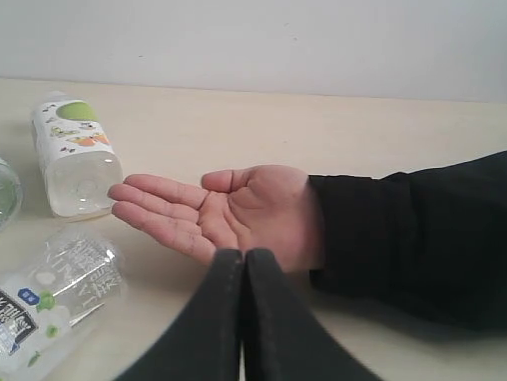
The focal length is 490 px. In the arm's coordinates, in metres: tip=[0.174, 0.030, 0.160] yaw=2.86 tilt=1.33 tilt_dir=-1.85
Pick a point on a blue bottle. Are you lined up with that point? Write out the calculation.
Blue bottle: pixel (14, 328)
Going straight down, the gripper lands: below the image
Offset right in the image ≈ -0.114 m
Offset up in the image ≈ 0.085 m
Image right, in the arm's axes = (cos(yaw), sin(yaw)) = (cos(2.86), sin(2.86)) = (-0.961, 0.278)
Image up, in the arm's axes = (-sin(yaw), cos(yaw)) = (-0.278, -0.961)
Move = offset right × image right + offset up × image up = -0.114 × (-0.961, 0.278) + 0.085 × (-0.278, -0.961) = (0.086, -0.113) m
New position = tip + move = (0.174, 0.030) + (0.086, -0.113) = (0.260, -0.083) m
Distance to move = √(0.086² + (-0.113)²) = 0.142 m
Lined up (within 0.02 m)? 0.142 ≥ 0.02, so no
